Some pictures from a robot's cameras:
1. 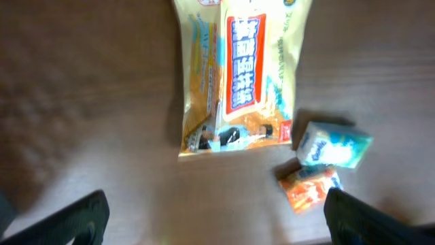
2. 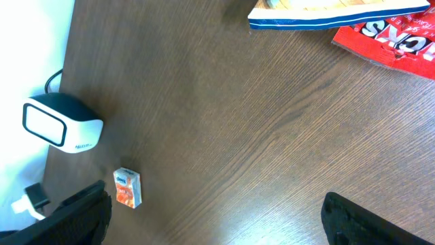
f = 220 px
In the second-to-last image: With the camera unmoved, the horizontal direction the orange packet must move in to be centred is left.
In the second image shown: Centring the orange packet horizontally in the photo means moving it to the right.
